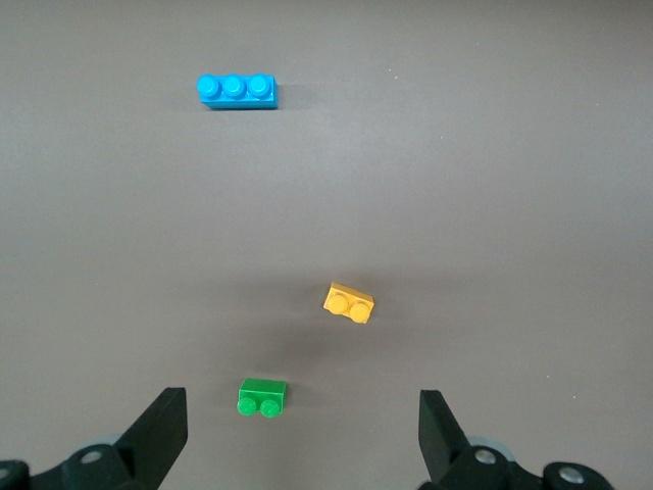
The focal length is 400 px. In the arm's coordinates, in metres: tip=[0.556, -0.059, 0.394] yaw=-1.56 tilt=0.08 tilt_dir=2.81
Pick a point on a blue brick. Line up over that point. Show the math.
Blue brick: pixel (232, 91)
Spot straight below the gripper: (329, 248)
Gap right in the image ≈ -0.115 m
Gap up in the image ≈ 0.203 m
Image right, in the arm's axes = (cos(yaw), sin(yaw)) = (cos(-1.56), sin(-1.56)) = (0.011, -1.000)
Image up, in the arm's axes = (-sin(yaw), cos(yaw)) = (1.000, 0.011)
Move = gap right × image right + gap up × image up = -0.115 × (0.011, -1.000) + 0.203 × (1.000, 0.011) = (0.202, 0.117) m
Goal = tip + move = (0.556, -0.059) + (0.202, 0.117) = (0.758, 0.058) m
Distance to move = √(0.202² + 0.117²) = 0.233 m
Lined up before the move (within 0.02 m)? 0.233 ≥ 0.02, so no
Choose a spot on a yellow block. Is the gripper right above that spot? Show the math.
Yellow block: pixel (345, 301)
Spot straight below the gripper: (329, 248)
Gap right in the image ≈ 0.020 m
Gap up in the image ≈ -0.063 m
Image right, in the arm's axes = (cos(yaw), sin(yaw)) = (cos(-1.56), sin(-1.56)) = (0.011, -1.000)
Image up, in the arm's axes = (-sin(yaw), cos(yaw)) = (1.000, 0.011)
Move = gap right × image right + gap up × image up = 0.020 × (0.011, -1.000) + (-0.063) × (1.000, 0.011) = (-0.063, -0.021) m
Goal = tip + move = (0.556, -0.059) + (-0.063, -0.021) = (0.493, -0.080) m
Distance to move = √((-0.063)² + (-0.021)²) = 0.066 m
Lined up (within 0.02 m)? 0.066 ≥ 0.02, so no
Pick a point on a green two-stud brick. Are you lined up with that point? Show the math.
Green two-stud brick: pixel (259, 395)
Spot straight below the gripper: (329, 248)
Gap right in the image ≈ -0.099 m
Gap up in the image ≈ -0.198 m
Image right, in the arm's axes = (cos(yaw), sin(yaw)) = (cos(-1.56), sin(-1.56)) = (0.011, -1.000)
Image up, in the arm's axes = (-sin(yaw), cos(yaw)) = (1.000, 0.011)
Move = gap right × image right + gap up × image up = -0.099 × (0.011, -1.000) + (-0.198) × (1.000, 0.011) = (-0.199, 0.097) m
Goal = tip + move = (0.556, -0.059) + (-0.199, 0.097) = (0.357, 0.038) m
Distance to move = √((-0.199)² + 0.097²) = 0.221 m
Lined up (within 0.02 m)? 0.221 ≥ 0.02, so no
